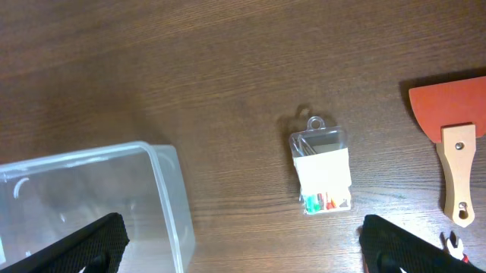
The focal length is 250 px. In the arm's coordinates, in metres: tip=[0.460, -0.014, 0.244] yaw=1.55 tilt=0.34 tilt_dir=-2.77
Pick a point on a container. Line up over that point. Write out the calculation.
Container: at (64, 189)
Going straight down, the gripper lands at: (266, 139)
Gap right in the image ~ -0.328 m
Gap up in the image ~ -0.089 m
Image right, in the arm's axes = (cos(yaw), sin(yaw)) = (cos(1.55), sin(1.55)) = (0.021, 1.000)
Image up, in the arm's axes = (-sin(yaw), cos(yaw)) = (-1.000, 0.021)
Move = gap right * image right + gap up * image up = -0.328 * (0.021, 1.000) + (-0.089) * (-1.000, 0.021) = (0.082, -0.330) m
Goal = tip + move = (0.460, -0.014) + (0.082, -0.330) = (0.542, -0.344) m
Distance to move = sqrt(0.082**2 + (-0.330)**2) = 0.340 m
Lined up before moving (within 0.02 m)? 0.340 >= 0.02, so no
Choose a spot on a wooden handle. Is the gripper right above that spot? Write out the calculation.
Wooden handle: at (456, 149)
Going straight down, the gripper lands at: (266, 139)
Gap right in the image ~ 0.230 m
Gap up in the image ~ -0.004 m
Image right, in the arm's axes = (cos(yaw), sin(yaw)) = (cos(1.55), sin(1.55)) = (0.021, 1.000)
Image up, in the arm's axes = (-sin(yaw), cos(yaw)) = (-1.000, 0.021)
Move = gap right * image right + gap up * image up = 0.230 * (0.021, 1.000) + (-0.004) * (-1.000, 0.021) = (0.009, 0.230) m
Goal = tip + move = (0.460, -0.014) + (0.009, 0.230) = (0.469, 0.216) m
Distance to move = sqrt(0.009**2 + 0.230**2) = 0.230 m
Lined up (within 0.02 m)? 0.230 >= 0.02, so no
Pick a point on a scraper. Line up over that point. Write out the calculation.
Scraper: at (448, 103)
Going straight down, the gripper lands at: (266, 139)
Gap right in the image ~ 0.216 m
Gap up in the image ~ 0.051 m
Image right, in the arm's axes = (cos(yaw), sin(yaw)) = (cos(1.55), sin(1.55)) = (0.021, 1.000)
Image up, in the arm's axes = (-sin(yaw), cos(yaw)) = (-1.000, 0.021)
Move = gap right * image right + gap up * image up = 0.216 * (0.021, 1.000) + 0.051 * (-1.000, 0.021) = (-0.046, 0.217) m
Goal = tip + move = (0.460, -0.014) + (-0.046, 0.217) = (0.414, 0.203) m
Distance to move = sqrt((-0.046)**2 + 0.217**2) = 0.222 m
Lined up before moving (within 0.02 m)? 0.222 >= 0.02, so no
